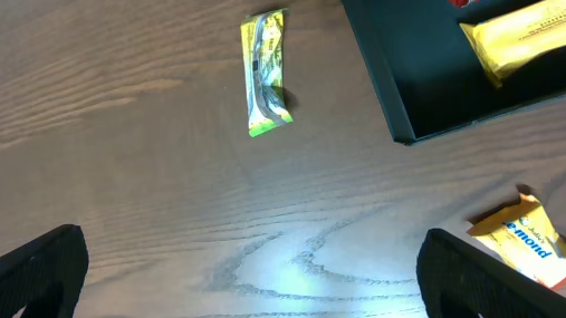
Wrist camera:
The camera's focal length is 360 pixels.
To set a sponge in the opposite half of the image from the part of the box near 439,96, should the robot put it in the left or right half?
left
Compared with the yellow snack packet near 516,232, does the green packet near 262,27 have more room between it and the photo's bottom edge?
yes
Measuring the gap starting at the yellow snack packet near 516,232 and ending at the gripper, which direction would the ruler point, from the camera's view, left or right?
left
